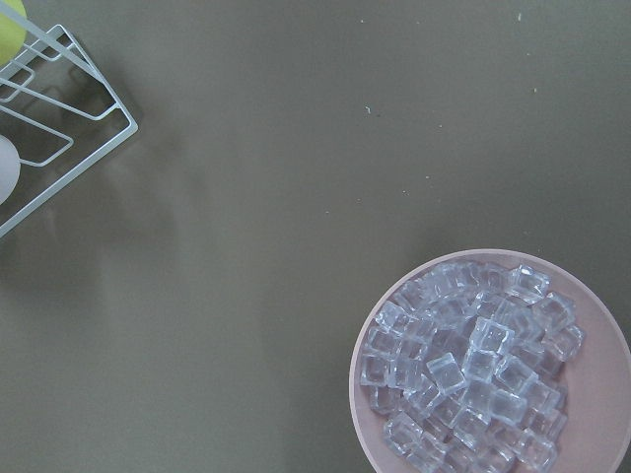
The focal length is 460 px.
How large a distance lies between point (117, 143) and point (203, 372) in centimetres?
23.8

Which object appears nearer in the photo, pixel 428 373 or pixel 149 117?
pixel 428 373

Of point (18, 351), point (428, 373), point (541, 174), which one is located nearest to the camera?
point (428, 373)

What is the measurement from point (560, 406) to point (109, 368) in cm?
40.0

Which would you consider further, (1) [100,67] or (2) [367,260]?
(1) [100,67]

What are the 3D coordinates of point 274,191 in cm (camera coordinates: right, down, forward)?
(-4.0, -4.5, 43.8)

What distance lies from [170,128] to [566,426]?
1.427ft

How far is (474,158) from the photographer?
0.425 meters

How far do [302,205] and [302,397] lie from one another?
179mm

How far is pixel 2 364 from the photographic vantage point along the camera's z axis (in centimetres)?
44.8

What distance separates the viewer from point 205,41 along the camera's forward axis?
45.1cm

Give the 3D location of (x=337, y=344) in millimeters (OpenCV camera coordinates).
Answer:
(20, 98, 425)

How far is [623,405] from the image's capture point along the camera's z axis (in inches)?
12.61

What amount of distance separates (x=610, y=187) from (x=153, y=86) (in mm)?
442

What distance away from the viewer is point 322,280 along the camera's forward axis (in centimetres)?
42.9

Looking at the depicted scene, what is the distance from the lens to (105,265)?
0.446m

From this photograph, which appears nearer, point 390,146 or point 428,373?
point 428,373

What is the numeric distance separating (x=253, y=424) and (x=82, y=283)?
0.704 feet

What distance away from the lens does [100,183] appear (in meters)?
0.452

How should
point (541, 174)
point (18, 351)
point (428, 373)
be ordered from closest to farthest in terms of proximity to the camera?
point (428, 373), point (541, 174), point (18, 351)

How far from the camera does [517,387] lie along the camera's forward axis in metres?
0.352

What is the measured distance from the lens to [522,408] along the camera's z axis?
1.157 ft

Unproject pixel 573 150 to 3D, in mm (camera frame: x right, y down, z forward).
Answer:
(235, -81, 419)
